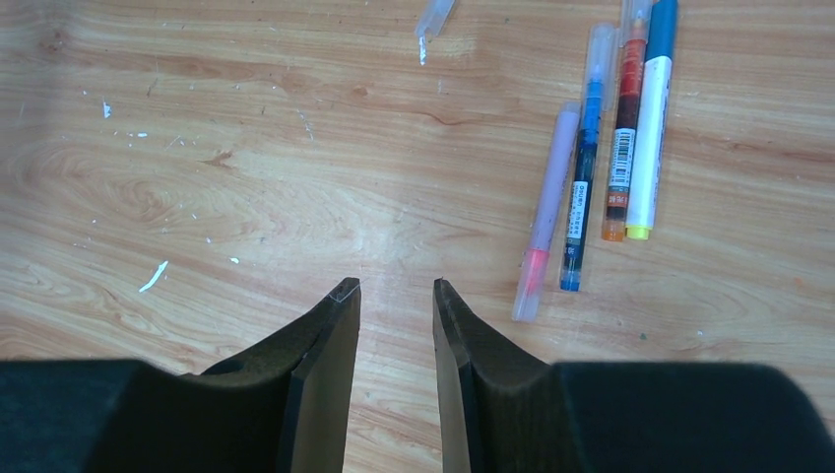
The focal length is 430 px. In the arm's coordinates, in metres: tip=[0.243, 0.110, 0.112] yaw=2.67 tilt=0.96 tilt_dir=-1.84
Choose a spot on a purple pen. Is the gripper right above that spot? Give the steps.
Purple pen: at (535, 266)
Going straight down, the gripper lands at: (452, 278)
Error right in the picture ≈ 0.047 m
Error up in the picture ≈ 0.007 m
Picture right, in the arm's axes = (cos(yaw), sin(yaw)) = (cos(2.67), sin(2.67)) = (-0.891, 0.454)
Picture up, in the arm's axes = (-sin(yaw), cos(yaw)) = (-0.454, -0.891)
Move = error right × picture right + error up × picture up = 0.047 × (-0.891, 0.454) + 0.007 × (-0.454, -0.891) = (-0.045, 0.015) m
New position = tip + move = (0.243, 0.110) + (-0.045, 0.015) = (0.198, 0.125) m
Distance to move = √((-0.045)² + 0.015²) = 0.047 m
Lined up (within 0.02 m)? 0.047 ≥ 0.02, so no
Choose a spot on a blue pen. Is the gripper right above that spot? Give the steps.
Blue pen: at (599, 98)
Going straight down, the gripper lands at: (452, 278)
Error right in the picture ≈ 0.081 m
Error up in the picture ≈ 0.095 m
Picture right, in the arm's axes = (cos(yaw), sin(yaw)) = (cos(2.67), sin(2.67)) = (-0.891, 0.454)
Picture up, in the arm's axes = (-sin(yaw), cos(yaw)) = (-0.454, -0.891)
Move = error right × picture right + error up × picture up = 0.081 × (-0.891, 0.454) + 0.095 × (-0.454, -0.891) = (-0.115, -0.048) m
New position = tip + move = (0.243, 0.110) + (-0.115, -0.048) = (0.128, 0.062) m
Distance to move = √((-0.115)² + (-0.048)²) = 0.125 m
Lined up (within 0.02 m)? 0.125 ≥ 0.02, so no
